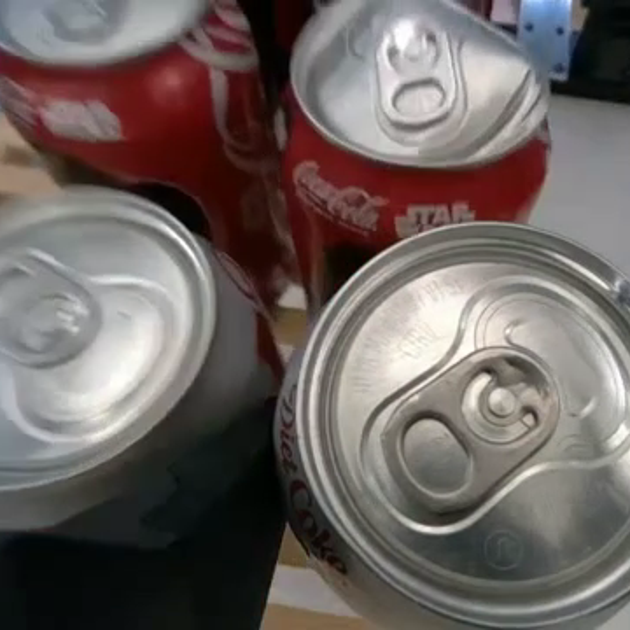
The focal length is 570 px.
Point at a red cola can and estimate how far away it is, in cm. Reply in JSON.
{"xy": [132, 95], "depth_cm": 12.5}
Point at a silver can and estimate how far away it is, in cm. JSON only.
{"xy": [489, 420], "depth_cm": 7.9}
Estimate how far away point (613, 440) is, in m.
0.08
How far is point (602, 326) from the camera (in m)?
0.08
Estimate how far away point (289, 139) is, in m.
0.12
